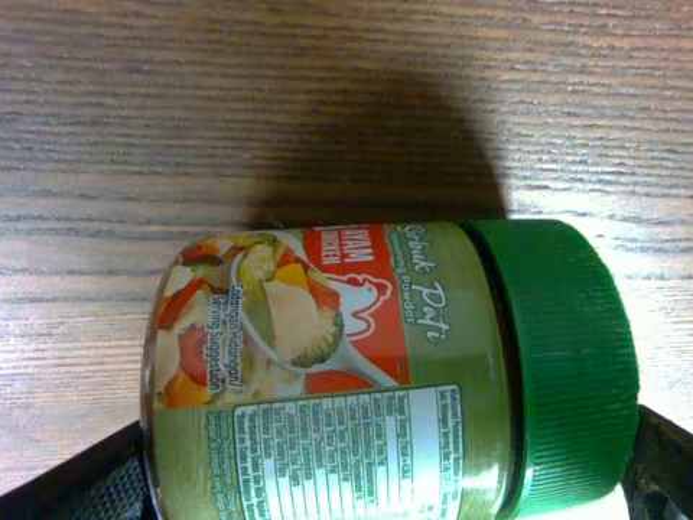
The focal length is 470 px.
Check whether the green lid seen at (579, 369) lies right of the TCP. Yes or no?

yes

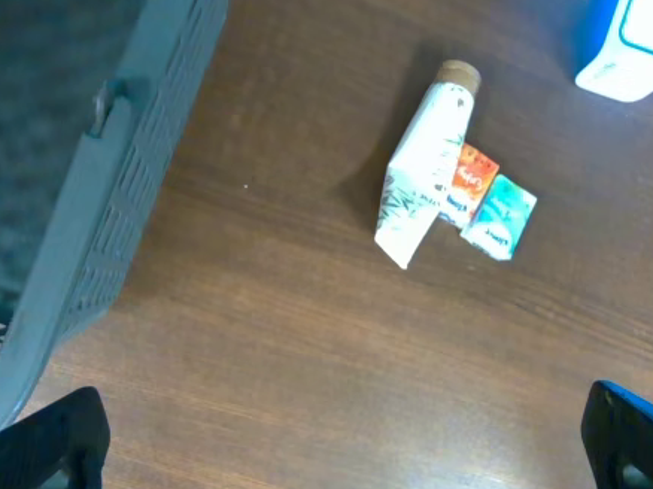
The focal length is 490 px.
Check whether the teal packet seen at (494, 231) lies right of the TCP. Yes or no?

yes

